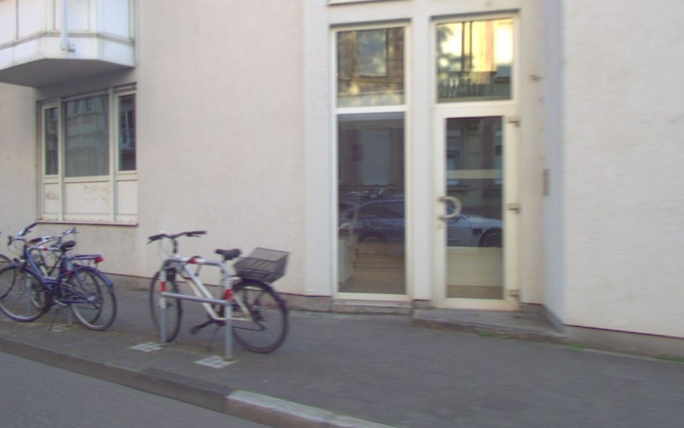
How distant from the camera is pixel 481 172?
8146mm

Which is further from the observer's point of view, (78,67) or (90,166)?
(90,166)

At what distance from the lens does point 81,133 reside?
31.3 ft

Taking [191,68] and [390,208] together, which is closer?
[191,68]

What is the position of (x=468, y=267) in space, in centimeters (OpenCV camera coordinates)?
(167, 69, 822)

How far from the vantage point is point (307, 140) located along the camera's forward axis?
23.1 ft

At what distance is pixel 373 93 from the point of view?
282 inches

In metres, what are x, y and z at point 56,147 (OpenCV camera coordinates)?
(-5.68, -1.29, 11.21)

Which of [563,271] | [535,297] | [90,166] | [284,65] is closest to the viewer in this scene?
[563,271]

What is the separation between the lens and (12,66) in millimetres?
8308

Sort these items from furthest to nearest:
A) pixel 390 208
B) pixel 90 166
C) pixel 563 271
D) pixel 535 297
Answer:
pixel 390 208 > pixel 90 166 > pixel 535 297 > pixel 563 271

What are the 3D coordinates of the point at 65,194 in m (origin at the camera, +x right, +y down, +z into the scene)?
(-4.77, -0.33, 9.74)

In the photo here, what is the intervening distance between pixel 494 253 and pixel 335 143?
269 centimetres

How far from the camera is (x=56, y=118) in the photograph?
9.62 meters

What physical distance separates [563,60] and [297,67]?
9.58 feet

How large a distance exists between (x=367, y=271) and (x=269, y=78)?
11.3 ft

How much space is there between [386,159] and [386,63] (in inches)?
115

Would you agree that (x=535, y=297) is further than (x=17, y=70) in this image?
No

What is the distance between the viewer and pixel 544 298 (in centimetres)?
672

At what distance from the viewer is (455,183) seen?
22.9 feet

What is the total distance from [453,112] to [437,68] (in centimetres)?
52

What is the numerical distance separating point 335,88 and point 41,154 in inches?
241

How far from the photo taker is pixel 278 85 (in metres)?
7.23
